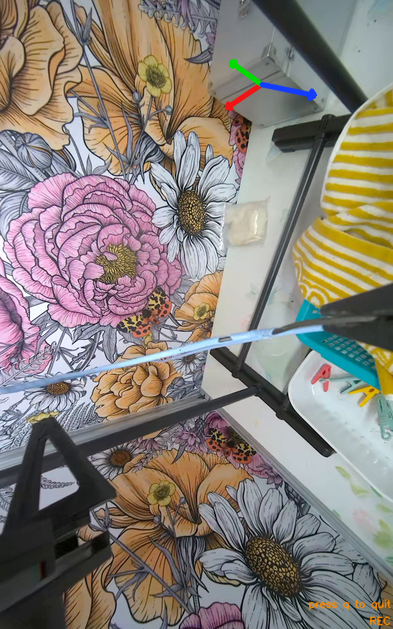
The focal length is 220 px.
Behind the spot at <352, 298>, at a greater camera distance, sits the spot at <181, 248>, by 52.7 cm.
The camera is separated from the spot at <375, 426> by 39.8 cm.
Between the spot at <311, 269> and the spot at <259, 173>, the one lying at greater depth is the spot at <259, 173>.
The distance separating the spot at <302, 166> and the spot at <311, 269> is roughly 28.7 cm.
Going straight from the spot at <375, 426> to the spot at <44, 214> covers 70.0 cm.
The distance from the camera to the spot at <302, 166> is 47.8 cm.
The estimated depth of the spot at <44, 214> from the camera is 42.2 cm.
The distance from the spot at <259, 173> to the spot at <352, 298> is 61.6 cm.
